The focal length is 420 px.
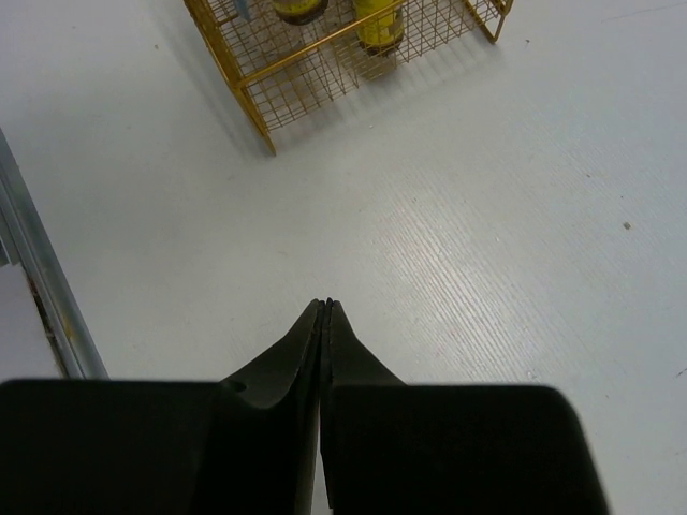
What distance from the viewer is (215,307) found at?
407 millimetres

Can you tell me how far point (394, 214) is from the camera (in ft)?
1.318

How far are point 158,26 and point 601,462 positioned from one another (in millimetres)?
634

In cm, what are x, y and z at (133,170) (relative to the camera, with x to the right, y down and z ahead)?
(-22.9, -10.2, 45.5)

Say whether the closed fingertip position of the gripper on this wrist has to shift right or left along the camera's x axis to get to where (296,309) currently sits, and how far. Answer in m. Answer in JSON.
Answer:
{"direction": "left", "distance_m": 0.038}

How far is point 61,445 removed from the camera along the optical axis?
0.031 meters

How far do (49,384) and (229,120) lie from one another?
0.459m

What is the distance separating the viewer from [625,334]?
0.350m

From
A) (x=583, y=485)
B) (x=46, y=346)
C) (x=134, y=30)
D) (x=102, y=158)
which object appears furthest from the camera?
(x=134, y=30)

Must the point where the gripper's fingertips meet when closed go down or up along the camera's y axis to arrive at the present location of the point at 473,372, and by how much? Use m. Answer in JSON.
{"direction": "down", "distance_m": 0.077}

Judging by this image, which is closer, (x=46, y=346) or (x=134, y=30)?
(x=46, y=346)

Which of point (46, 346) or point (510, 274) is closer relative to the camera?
point (510, 274)

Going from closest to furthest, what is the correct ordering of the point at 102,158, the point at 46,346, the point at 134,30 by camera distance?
the point at 46,346 → the point at 102,158 → the point at 134,30

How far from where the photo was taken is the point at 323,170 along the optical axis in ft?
1.385

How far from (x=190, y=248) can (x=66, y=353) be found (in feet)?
0.533

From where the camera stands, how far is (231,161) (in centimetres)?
43.9

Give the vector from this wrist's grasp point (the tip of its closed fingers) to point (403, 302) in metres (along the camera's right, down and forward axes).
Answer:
(0.060, 0.018, 0.233)

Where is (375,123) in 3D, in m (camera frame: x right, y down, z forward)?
(0.032, -0.142, 0.425)

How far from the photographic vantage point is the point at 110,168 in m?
0.460

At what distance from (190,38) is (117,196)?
0.667 ft

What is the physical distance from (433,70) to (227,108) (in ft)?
0.728

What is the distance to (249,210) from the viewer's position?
1.391 feet

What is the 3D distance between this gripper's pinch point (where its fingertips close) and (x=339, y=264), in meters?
0.250

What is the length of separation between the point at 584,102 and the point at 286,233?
1.027 feet

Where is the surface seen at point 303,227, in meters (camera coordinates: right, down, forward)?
(-0.040, -0.035, 0.412)

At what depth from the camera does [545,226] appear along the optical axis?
14.89 inches
